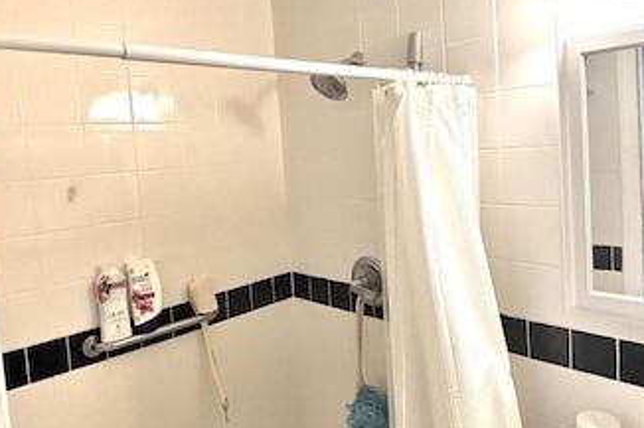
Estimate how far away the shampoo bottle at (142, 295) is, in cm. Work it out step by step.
Opposite edges: (141, 257), (149, 331)
True span: about 21.7 cm
Span in pixels = sqrt((149 - 141)^2 + (331 - 257)^2) = 74 px
Focal length: about 500 px
Distance from the camera = focal length * true span / span in pixels = 500 * 21.7 / 74 = 146.6 cm
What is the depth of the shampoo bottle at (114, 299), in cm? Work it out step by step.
Opposite edges: (107, 265), (116, 342)
True span: about 22.0 cm
Span in pixels = sqrt((116 - 107)^2 + (342 - 265)^2) = 78 px
Distance from the camera = focal length * true span / span in pixels = 500 * 22.0 / 78 = 141.0 cm
